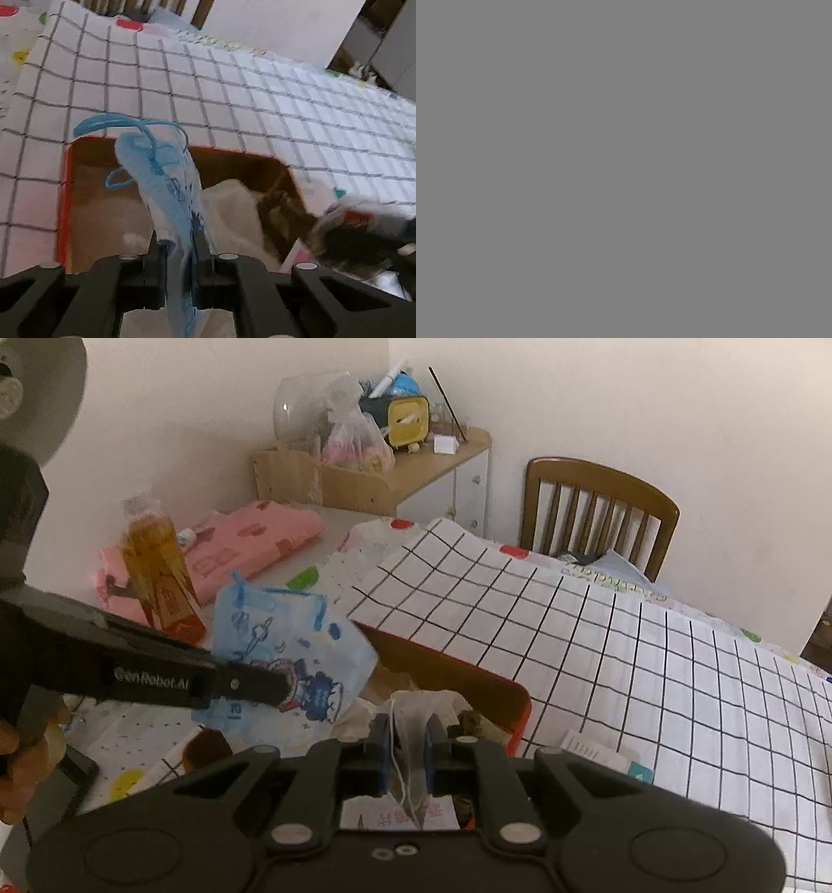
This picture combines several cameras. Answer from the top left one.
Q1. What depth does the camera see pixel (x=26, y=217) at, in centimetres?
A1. 24.4 centimetres.

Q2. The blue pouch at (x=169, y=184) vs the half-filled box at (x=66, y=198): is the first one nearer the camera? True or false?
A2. True.

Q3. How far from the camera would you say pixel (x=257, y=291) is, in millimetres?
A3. 83 millimetres.

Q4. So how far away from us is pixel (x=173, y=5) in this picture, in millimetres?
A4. 1035 millimetres.

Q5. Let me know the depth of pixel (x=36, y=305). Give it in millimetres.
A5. 71 millimetres.

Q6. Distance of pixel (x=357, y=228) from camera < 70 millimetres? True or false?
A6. False.

